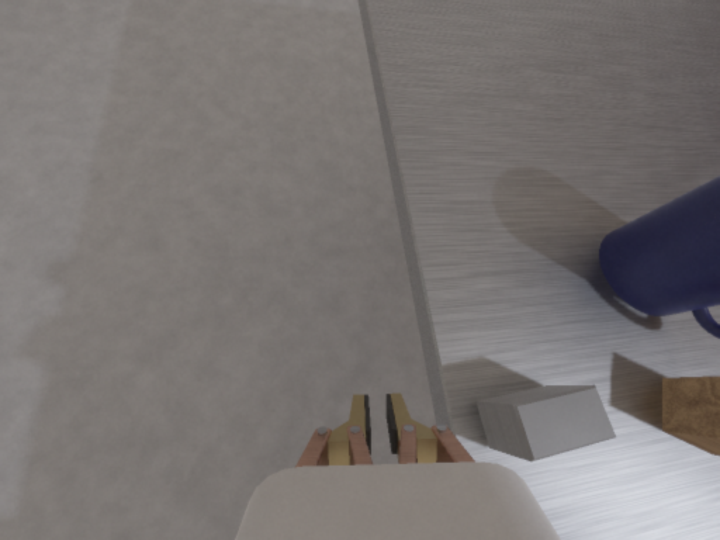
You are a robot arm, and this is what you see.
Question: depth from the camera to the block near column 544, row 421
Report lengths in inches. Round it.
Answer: Approx. 7 in.

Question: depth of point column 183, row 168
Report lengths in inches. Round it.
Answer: Approx. 42 in.

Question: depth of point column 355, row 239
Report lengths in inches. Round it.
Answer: Approx. 42 in.

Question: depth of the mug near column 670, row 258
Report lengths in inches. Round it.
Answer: Approx. 9 in.

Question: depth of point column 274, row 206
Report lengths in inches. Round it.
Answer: Approx. 42 in.

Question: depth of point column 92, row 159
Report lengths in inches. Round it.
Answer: Approx. 40 in.

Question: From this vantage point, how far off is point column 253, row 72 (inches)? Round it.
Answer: Approx. 50 in.

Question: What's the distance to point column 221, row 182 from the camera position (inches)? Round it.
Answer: Approx. 42 in.

